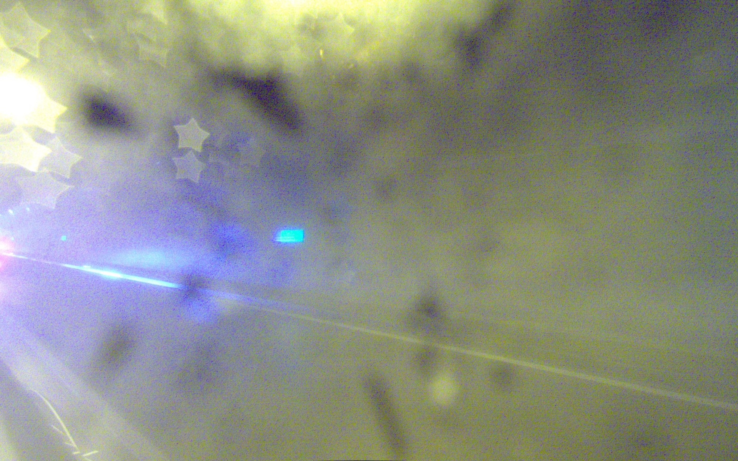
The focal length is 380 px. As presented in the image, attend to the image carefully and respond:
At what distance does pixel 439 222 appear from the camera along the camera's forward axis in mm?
6962

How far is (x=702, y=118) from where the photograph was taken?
15.1ft

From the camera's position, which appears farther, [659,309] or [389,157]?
[389,157]

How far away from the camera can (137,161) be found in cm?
1546

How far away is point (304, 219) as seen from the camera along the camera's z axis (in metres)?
9.45

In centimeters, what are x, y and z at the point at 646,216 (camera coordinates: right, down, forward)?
(369, -16, 499)

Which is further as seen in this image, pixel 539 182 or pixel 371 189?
pixel 371 189

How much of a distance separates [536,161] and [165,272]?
13446mm

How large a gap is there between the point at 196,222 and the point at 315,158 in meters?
6.53

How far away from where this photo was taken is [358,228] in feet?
27.1

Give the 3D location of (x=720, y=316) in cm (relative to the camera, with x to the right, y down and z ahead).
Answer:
(408, 97, 438)

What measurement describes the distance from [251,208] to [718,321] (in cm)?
1005

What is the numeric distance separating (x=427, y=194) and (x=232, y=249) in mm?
6937

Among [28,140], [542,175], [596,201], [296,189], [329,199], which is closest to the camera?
[596,201]

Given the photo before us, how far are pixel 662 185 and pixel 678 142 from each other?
0.53 m

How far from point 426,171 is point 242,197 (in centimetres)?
635

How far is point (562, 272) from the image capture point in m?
5.55

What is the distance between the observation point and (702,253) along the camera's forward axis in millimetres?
4569

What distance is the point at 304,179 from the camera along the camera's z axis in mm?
9393

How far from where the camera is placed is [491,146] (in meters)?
6.30

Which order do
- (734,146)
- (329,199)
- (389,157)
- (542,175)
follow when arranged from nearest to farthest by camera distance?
(734,146) < (542,175) < (389,157) < (329,199)

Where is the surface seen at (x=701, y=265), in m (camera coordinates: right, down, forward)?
(4.00, 0.42, 4.53)

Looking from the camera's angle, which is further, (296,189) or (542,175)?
(296,189)
